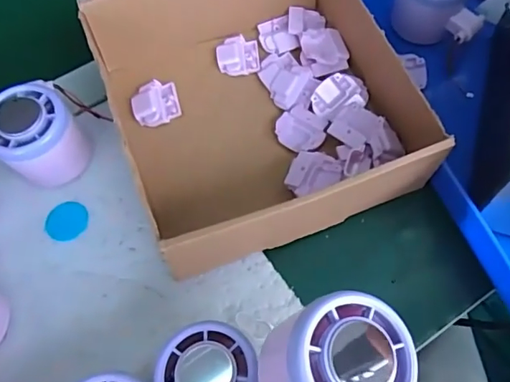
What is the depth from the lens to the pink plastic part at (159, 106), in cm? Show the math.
Edge pixels: (130, 103), (180, 103)
True span parallel to the image plane ≈ 3.8 cm
Span in the image = 180 − 130 = 50 px
Focal length ≈ 490 px
Depth = focal length × true span / span in the image = 490 × 3.8 / 50 = 37.2 cm
